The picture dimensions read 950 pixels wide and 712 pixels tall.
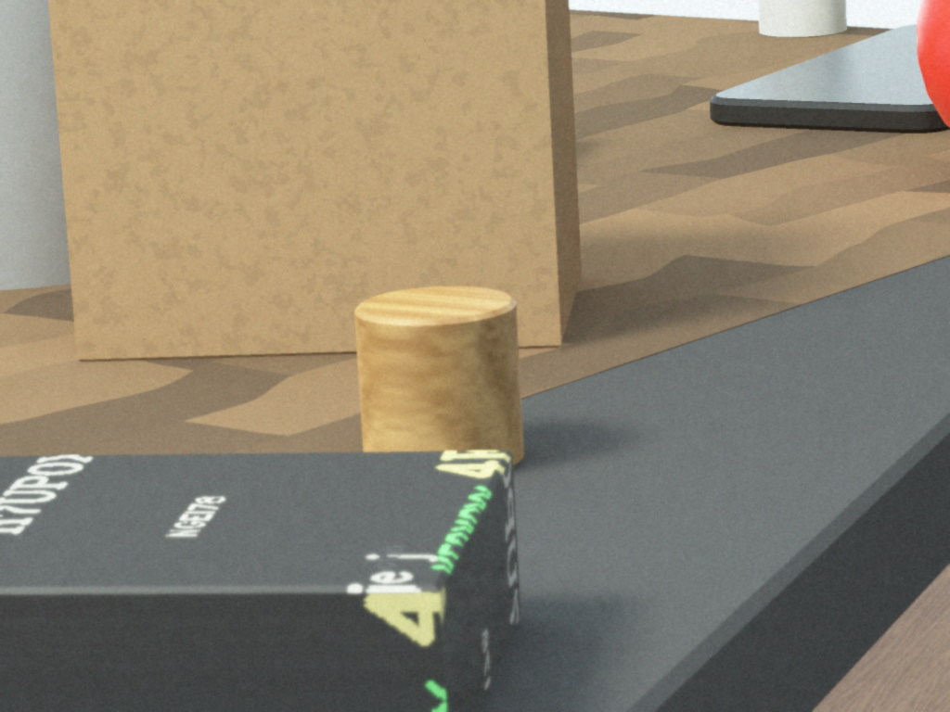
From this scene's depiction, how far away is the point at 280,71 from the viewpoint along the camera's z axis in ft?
2.348

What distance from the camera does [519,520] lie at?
59.8 cm

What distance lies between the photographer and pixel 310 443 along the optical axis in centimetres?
65.7

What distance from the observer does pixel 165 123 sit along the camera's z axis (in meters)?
0.720

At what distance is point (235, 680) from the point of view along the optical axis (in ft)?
1.556

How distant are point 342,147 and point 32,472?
0.642 ft

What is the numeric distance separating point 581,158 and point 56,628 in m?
0.490

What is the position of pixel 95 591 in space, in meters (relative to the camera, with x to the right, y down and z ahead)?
(-0.053, 0.033, 0.474)

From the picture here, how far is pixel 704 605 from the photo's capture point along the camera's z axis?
0.544 m

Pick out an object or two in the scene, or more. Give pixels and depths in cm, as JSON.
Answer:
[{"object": "phone", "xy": [840, 92], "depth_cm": 98.8}]

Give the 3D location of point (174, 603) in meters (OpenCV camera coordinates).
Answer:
(-0.042, 0.034, 0.473)

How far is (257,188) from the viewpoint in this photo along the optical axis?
0.722m

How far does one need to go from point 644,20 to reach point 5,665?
770 millimetres

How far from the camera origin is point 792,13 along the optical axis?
1.155 m

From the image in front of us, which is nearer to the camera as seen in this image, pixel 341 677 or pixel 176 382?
pixel 341 677

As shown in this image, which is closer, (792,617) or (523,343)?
(792,617)

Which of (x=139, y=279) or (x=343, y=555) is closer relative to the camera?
(x=343, y=555)

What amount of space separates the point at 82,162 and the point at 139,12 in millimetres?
35
